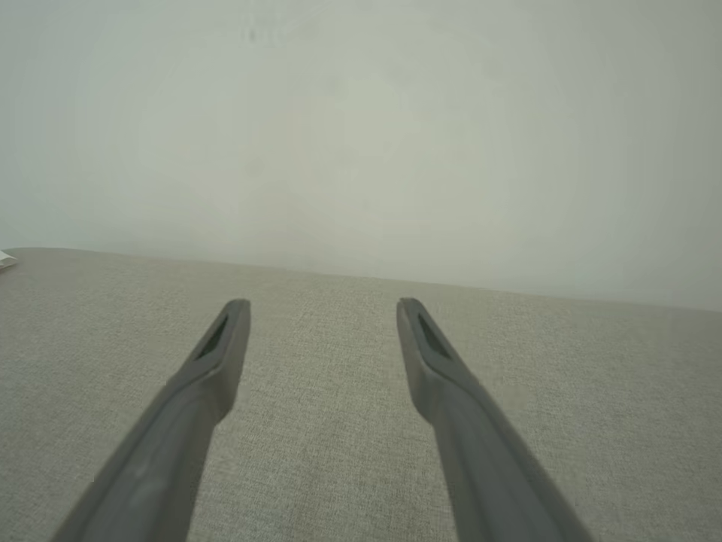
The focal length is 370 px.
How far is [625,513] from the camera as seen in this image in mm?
183

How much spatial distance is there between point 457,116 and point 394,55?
0.098m

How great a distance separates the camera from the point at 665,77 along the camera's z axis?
372 millimetres

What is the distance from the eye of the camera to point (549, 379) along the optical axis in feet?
0.852

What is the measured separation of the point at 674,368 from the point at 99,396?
0.406 m

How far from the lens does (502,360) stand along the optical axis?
0.276 metres

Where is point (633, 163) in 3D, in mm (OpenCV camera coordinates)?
(298, -117, 416)

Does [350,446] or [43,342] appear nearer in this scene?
[350,446]

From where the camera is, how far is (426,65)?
1.330ft

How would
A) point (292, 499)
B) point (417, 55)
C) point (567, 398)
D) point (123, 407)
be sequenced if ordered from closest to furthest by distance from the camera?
point (292, 499), point (123, 407), point (567, 398), point (417, 55)

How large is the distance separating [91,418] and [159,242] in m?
0.433

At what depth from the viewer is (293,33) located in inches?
16.17

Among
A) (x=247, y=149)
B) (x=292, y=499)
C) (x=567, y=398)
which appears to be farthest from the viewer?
(x=247, y=149)

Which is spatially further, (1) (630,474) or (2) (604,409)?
(2) (604,409)

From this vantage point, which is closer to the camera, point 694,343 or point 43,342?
point 43,342

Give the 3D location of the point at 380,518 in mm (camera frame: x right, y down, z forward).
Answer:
(9, 119, 177)

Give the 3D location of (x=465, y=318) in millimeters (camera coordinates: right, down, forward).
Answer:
(89, 41, 324)

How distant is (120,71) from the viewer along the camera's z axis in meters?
0.465

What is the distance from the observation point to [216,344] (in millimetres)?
87

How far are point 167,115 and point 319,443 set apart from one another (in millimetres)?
483

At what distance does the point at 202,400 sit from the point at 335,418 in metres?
0.165

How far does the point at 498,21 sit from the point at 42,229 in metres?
0.795

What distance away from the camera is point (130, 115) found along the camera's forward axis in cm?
49.3
